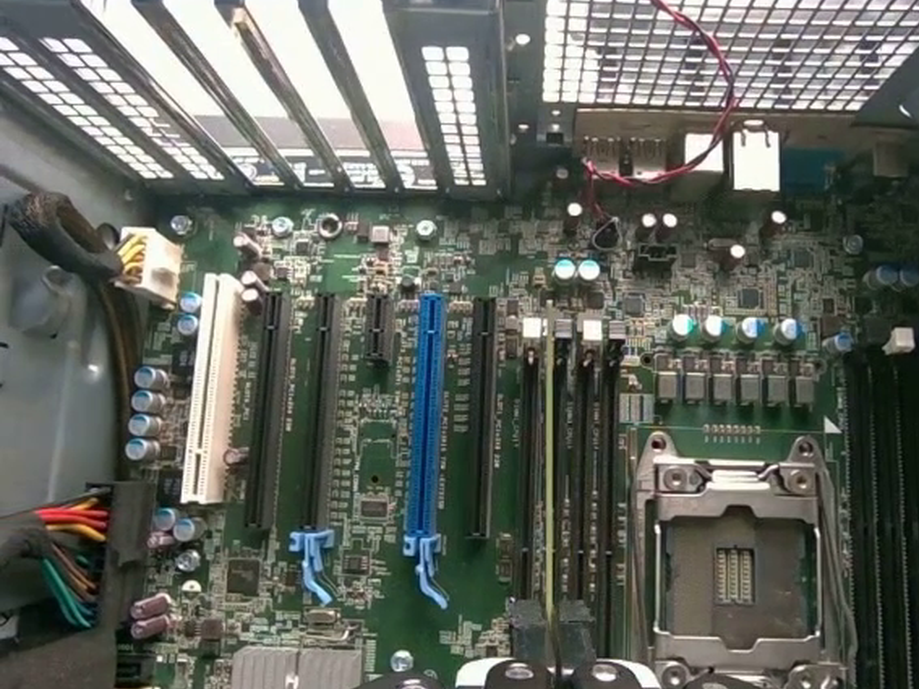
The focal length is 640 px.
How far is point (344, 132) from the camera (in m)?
0.214
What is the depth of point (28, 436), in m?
0.206
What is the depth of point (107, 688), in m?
0.207
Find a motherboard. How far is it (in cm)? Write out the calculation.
Location: (438, 419)
Opposite edges: (155, 481), (850, 458)
Apparent size = sqrt((850 - 155)^2 + (481 - 458)^2) = 695 px
Real size: about 26.5 cm
Distance = focal length * real size / apparent size = 640 * 26.5 / 695 = 24.4 cm
